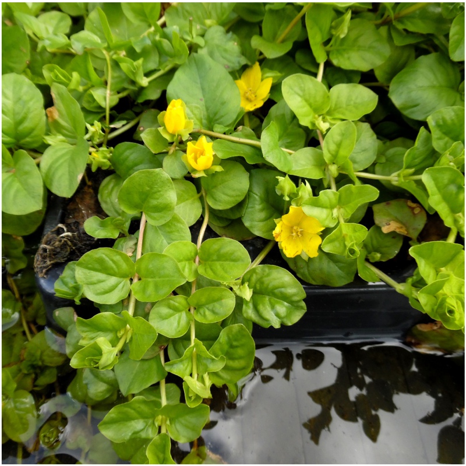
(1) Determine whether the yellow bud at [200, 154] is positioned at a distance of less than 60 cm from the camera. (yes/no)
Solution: Yes
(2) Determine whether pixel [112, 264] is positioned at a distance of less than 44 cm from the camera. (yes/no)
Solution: Yes
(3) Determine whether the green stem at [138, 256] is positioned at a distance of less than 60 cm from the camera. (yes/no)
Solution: Yes
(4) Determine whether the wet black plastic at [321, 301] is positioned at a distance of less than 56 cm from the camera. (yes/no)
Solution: Yes
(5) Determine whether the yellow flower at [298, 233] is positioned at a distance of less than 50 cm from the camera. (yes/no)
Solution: Yes
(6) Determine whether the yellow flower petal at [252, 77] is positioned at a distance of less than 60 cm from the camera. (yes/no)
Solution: Yes
